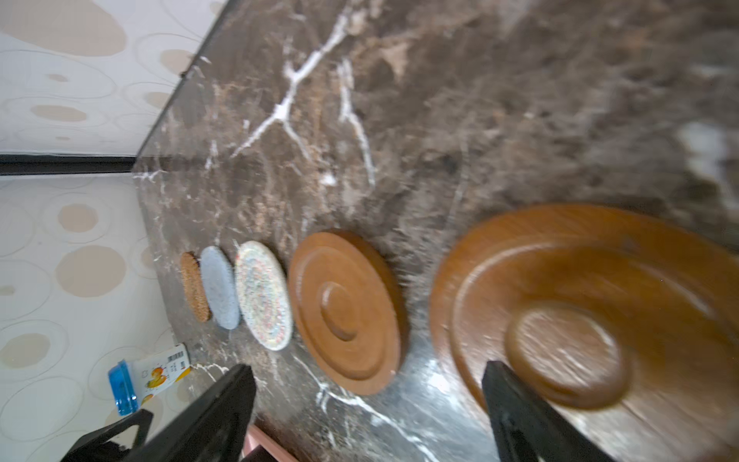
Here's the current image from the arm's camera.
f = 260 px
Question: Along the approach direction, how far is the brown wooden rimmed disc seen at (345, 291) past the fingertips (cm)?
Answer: 7.7

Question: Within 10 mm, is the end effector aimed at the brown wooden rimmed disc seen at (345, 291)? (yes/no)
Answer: No

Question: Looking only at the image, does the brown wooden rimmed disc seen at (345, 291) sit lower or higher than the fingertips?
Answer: Higher

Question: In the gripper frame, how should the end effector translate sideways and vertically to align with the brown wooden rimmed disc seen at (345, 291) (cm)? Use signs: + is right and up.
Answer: (-1.4, -2.6)

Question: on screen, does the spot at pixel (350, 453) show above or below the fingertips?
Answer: Below

